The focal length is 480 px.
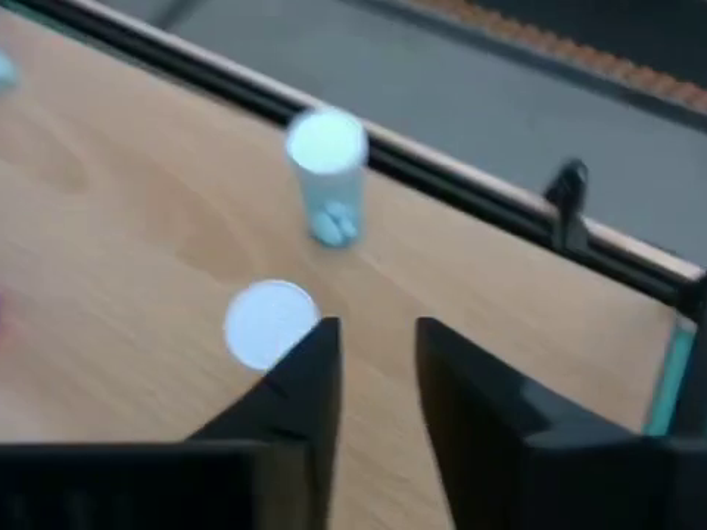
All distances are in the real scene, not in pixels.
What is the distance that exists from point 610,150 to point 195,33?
141.1 centimetres

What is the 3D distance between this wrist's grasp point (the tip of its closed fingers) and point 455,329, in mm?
93

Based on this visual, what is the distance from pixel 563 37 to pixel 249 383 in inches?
69.84

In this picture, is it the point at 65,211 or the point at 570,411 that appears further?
the point at 65,211

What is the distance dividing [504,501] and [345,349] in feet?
0.423

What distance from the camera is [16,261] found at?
21.1 centimetres

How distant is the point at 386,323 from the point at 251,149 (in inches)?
4.23

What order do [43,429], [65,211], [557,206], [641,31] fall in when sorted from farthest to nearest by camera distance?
[641,31] → [557,206] → [65,211] → [43,429]

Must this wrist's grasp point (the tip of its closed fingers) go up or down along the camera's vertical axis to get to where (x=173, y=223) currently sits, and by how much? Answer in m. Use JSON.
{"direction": "up", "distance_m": 0.037}

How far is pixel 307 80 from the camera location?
1558mm

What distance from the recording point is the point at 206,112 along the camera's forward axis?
242mm

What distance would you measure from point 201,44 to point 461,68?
887 mm

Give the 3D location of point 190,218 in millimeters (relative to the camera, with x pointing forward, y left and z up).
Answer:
(218, 74, 21)

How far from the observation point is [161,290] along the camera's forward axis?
0.670 ft

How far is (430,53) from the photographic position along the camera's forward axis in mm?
1583

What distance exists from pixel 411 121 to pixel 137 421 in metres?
1.408

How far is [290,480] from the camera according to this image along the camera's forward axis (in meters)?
0.047

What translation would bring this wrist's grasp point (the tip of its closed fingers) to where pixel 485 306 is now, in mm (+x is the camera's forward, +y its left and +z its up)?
(90, -46, 1)

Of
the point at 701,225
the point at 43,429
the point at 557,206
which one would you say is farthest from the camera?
the point at 701,225

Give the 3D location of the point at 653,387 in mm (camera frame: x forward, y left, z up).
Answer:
(185, -114, -47)

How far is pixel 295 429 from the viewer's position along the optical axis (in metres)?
0.061

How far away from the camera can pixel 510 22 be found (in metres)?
1.626

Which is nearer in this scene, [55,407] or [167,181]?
[55,407]

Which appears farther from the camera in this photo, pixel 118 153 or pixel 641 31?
pixel 641 31

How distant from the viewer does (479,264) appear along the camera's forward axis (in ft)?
0.679

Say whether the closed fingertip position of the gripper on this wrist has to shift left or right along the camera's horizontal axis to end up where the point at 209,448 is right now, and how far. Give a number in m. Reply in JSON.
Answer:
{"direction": "left", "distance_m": 0.019}

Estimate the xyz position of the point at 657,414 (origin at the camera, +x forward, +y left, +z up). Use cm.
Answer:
(18.0, -11.3, -5.6)
